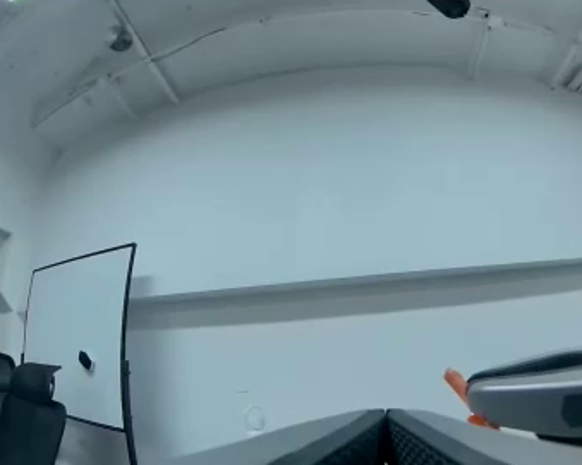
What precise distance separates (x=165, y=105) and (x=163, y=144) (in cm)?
53.8

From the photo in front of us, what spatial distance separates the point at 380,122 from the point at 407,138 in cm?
19.7

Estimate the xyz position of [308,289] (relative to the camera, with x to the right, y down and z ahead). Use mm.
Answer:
(76, 273, 1251)

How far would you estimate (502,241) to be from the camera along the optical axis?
0.924 metres

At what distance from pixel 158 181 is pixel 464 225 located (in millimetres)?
1874

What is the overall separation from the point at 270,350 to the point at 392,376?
60.9 centimetres

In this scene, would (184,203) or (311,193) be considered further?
(184,203)

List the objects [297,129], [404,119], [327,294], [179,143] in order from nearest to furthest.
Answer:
1. [327,294]
2. [404,119]
3. [297,129]
4. [179,143]

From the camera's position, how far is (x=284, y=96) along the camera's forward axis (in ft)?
5.765

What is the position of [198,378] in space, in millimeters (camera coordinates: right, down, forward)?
(-546, 758, 1314)

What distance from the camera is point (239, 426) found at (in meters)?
1.140

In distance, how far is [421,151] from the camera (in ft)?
4.119

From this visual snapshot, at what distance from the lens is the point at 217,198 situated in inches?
60.64

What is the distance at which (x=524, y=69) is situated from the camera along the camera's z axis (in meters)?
1.282

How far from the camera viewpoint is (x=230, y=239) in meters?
1.388

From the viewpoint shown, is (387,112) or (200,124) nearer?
(387,112)

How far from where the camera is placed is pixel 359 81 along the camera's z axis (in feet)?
5.348

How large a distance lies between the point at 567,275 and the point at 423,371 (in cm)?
96.0

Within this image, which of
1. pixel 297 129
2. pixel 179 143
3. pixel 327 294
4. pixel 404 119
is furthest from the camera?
pixel 179 143

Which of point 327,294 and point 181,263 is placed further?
point 181,263

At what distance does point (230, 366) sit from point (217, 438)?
1.340 feet

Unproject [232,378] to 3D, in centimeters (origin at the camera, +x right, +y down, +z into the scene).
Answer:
(-33.8, 72.7, 124.7)

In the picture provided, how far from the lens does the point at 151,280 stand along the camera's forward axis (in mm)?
1469
